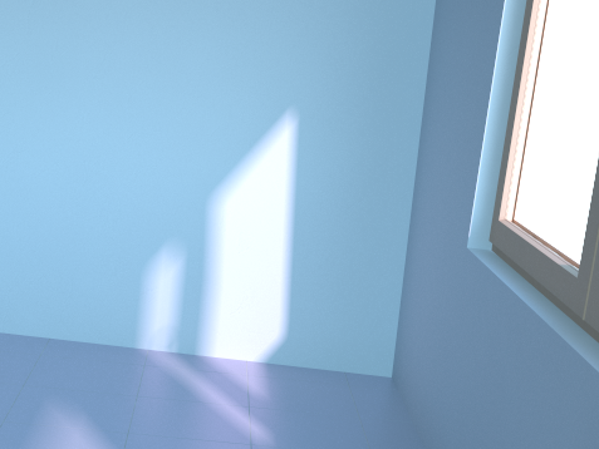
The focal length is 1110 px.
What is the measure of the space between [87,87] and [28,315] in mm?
920

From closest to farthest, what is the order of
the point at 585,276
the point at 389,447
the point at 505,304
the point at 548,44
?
1. the point at 585,276
2. the point at 505,304
3. the point at 548,44
4. the point at 389,447

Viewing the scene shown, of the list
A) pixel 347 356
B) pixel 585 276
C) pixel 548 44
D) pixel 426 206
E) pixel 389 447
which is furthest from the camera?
pixel 347 356

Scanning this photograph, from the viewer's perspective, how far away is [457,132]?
12.1ft

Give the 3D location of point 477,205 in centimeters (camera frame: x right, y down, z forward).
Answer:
(53, -6, 336)

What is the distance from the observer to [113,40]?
13.9 feet

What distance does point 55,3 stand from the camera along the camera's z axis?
4.23 meters

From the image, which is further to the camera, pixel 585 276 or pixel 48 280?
pixel 48 280

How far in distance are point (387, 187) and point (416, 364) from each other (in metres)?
0.77

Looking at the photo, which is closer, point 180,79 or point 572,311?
point 572,311

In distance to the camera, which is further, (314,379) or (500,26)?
(314,379)

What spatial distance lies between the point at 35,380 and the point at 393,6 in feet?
6.38

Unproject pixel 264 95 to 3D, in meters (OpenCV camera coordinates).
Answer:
(-0.14, -0.50, 4.30)

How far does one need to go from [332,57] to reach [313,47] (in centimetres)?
8

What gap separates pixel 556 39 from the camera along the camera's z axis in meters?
3.28

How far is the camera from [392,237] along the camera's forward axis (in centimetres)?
437

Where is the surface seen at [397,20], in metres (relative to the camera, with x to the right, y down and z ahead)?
(0.38, -0.79, 4.33)

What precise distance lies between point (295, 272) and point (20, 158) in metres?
1.14

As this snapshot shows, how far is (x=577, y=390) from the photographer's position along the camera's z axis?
228 cm

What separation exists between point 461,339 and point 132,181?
156 cm

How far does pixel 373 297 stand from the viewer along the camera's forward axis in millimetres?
4372

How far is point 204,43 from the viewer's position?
4.28m

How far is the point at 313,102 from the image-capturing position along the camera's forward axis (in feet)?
14.2
